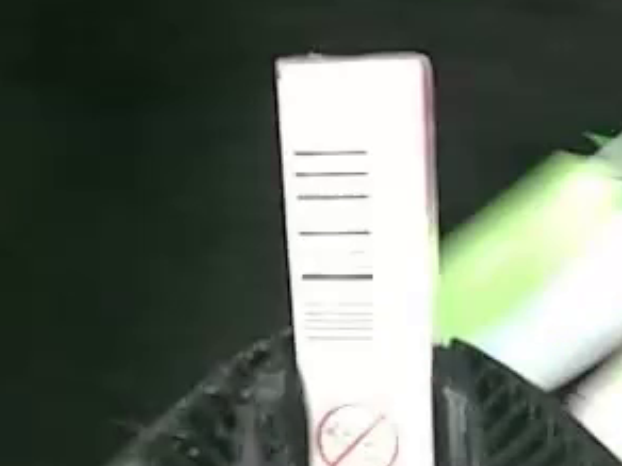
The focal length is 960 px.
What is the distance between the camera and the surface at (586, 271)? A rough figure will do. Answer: Around 14 centimeters
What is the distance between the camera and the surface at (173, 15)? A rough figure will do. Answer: Around 15 centimeters
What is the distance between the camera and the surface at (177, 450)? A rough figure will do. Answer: Around 11 centimeters
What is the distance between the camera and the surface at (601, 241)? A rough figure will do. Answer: Around 14 centimeters
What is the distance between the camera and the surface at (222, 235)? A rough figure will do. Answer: Around 15 centimeters
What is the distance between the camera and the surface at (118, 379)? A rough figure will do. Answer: Around 16 centimeters
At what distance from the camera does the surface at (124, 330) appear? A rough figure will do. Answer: Around 16 centimeters
